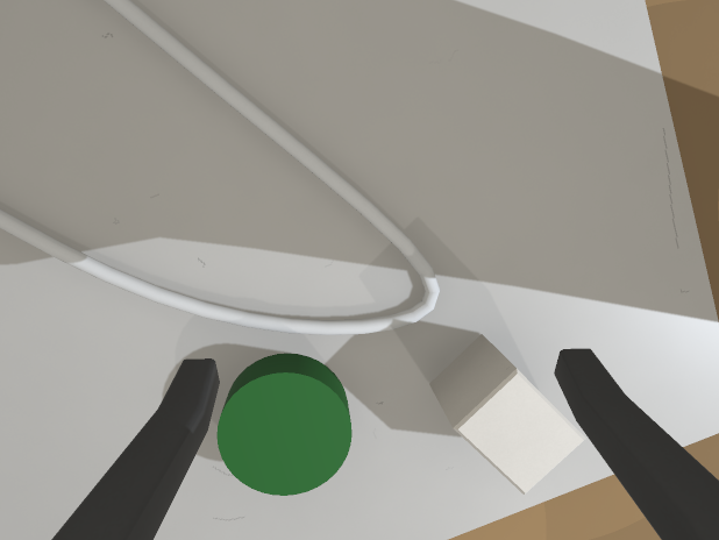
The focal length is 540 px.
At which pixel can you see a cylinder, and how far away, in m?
(285, 425), 0.209 m

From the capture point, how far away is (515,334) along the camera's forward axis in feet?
0.766

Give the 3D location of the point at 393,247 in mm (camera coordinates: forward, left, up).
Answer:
(221, -14, 9)

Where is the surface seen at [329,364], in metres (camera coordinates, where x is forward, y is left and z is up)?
(0.229, 0.012, -0.040)

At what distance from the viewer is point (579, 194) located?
0.224 meters

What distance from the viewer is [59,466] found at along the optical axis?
22.7cm

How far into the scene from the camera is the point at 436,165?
8.52 inches

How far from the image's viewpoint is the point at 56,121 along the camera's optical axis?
0.201 meters

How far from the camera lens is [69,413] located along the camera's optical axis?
22.3 centimetres

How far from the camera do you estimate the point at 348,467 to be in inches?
9.40

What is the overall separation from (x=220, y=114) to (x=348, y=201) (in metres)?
0.058

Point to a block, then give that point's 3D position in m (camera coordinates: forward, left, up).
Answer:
(504, 414), at (0.194, -0.052, -0.052)

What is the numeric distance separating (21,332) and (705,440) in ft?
0.998

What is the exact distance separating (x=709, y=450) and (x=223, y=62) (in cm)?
27.5

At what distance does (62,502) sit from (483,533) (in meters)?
0.188

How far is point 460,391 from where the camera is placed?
0.209 meters
